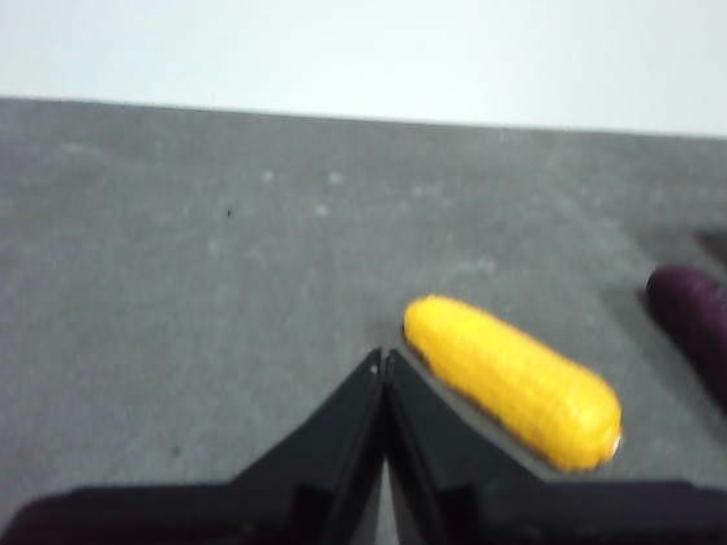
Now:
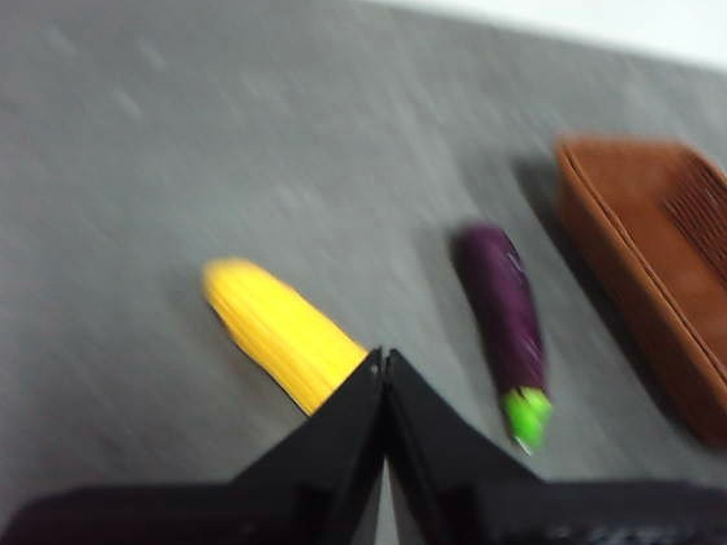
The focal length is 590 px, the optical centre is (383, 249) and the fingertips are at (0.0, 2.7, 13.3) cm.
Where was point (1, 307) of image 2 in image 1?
[229, 341]
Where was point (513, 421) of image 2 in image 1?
out of view
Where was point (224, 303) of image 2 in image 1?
[425, 331]
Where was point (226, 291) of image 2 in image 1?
[424, 320]
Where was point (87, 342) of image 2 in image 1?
[302, 367]
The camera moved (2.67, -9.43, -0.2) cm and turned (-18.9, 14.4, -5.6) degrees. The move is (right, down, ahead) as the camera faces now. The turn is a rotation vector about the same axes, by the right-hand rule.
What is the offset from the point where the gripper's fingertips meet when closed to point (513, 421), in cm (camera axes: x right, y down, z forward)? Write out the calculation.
In image 1: out of view, so can't triangulate
Depth by eye ≈ 35.9 cm
Right of the camera = (x − centre x) × depth ÷ focal length = (513 − 383) × 35.9 ÷ 590 = 7.9 cm
Down from the camera = (y − centre y) × depth ÷ focal length = (421 − 249) × 35.9 ÷ 590 = 10.5 cm
From the fingertips = (right, down, depth) − fingertips = (7.9, 10.5, 35.9) − (0.0, 2.7, 13.3) = (7.9, 7.8, 22.6) cm
Between the fingers? no
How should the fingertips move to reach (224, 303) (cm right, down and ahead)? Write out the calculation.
In image 1: (425, 331)
Lens distortion: small
Without the rotation = (425, 331) rotated by (18.9, -14.4, 5.6) degrees = (275, 130)
Disparity in y = 130 − 303 = -173 px
Pixels from centre = 130 − 249 = -119 px
Depth = (focal length × move down − pixels from centre × move ahead) ÷ disparity = (590 × (-9.43) − (-119) × (-0.2)) ÷ (-173) = (-5563.7 − 23.8) ÷ (-173) = -5587.5 ÷ (-173) = 32.3 cm
Right of the camera = (x − centre x) × depth ÷ focal length = (224 − 383) × 32.3 ÷ 590 = -8.7 cm
Down from the camera = (y − centre y) × depth ÷ focal length = (303 − 249) × 32.3 ÷ 590 = 3.0 cm
From the fingertips = (right, down, depth) − fingertips = (-8.7, 3.0, 32.3) − (0.0, 2.7, 13.3) = (-8.7, 0.3, 19.0) cm
Between the fingers? no
